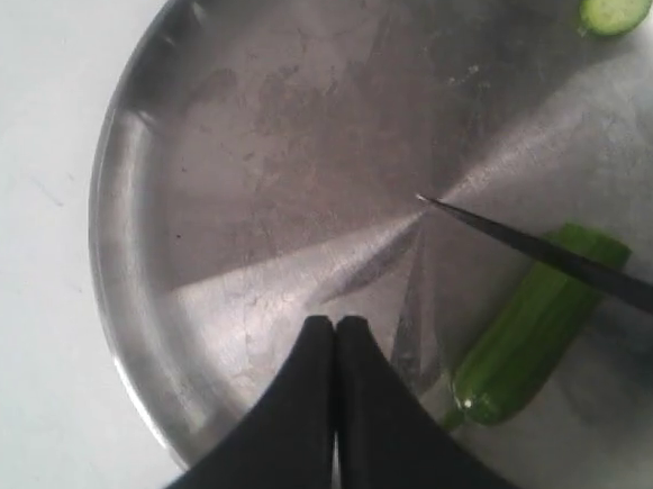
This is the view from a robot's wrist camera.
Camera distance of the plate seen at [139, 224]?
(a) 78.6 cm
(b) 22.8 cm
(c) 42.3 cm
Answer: b
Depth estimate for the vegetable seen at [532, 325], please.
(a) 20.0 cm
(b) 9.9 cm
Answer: a
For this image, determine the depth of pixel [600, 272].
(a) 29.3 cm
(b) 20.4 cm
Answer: b
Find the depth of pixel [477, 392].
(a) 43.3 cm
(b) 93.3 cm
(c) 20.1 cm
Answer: c
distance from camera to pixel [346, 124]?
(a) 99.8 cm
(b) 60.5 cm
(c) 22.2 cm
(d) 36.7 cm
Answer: c
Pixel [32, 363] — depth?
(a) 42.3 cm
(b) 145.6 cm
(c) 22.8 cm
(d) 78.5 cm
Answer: c
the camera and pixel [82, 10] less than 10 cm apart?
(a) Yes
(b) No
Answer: b
